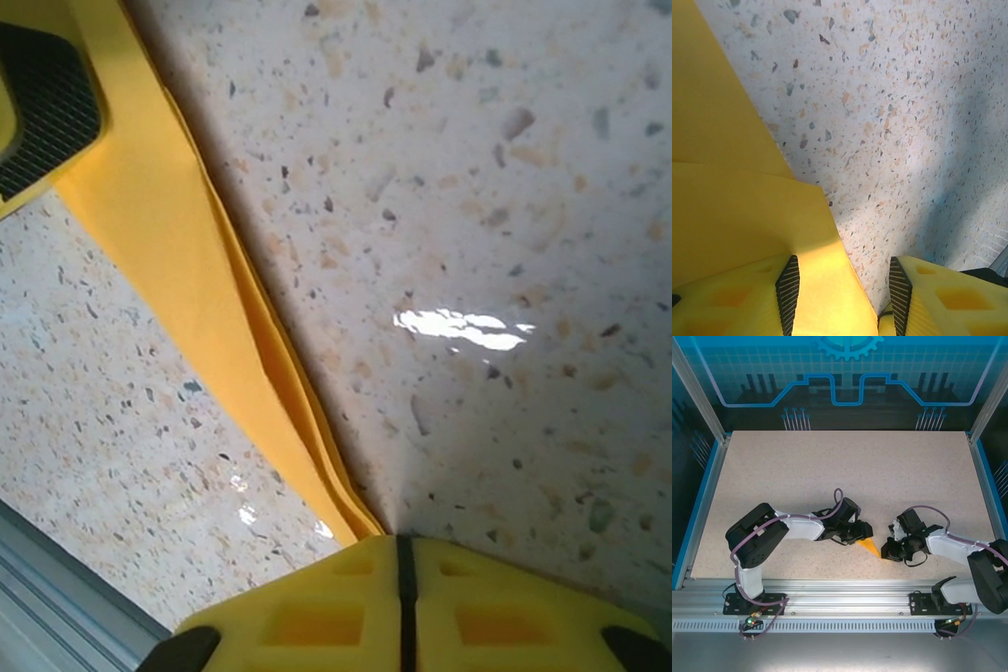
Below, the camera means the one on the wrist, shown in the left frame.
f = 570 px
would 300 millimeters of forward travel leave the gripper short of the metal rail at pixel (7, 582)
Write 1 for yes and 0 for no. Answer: 0
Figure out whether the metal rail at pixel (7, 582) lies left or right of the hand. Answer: left
